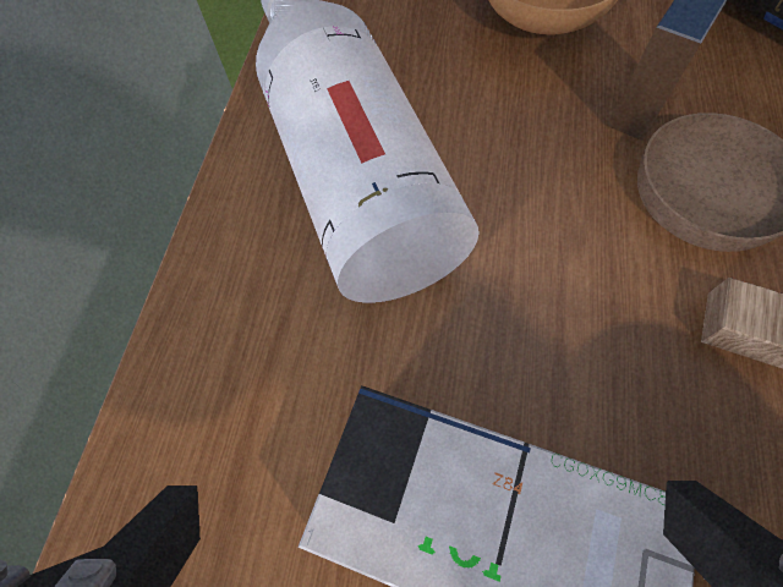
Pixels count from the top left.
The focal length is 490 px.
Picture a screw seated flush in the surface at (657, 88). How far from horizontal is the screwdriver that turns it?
0°
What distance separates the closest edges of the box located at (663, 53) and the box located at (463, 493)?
8 in
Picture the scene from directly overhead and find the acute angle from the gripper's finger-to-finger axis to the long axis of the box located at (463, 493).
20°
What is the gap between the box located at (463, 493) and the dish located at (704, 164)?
5 in
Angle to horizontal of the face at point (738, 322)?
0°
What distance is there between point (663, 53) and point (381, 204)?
6 in
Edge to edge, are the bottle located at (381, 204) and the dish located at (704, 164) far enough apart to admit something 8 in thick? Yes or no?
no
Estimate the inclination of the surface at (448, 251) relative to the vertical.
0°
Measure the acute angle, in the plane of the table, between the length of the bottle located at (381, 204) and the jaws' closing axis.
69°
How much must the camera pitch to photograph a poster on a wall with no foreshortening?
64°
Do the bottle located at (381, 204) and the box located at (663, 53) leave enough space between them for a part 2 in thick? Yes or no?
yes
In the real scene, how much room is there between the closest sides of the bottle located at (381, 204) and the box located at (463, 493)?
2 in
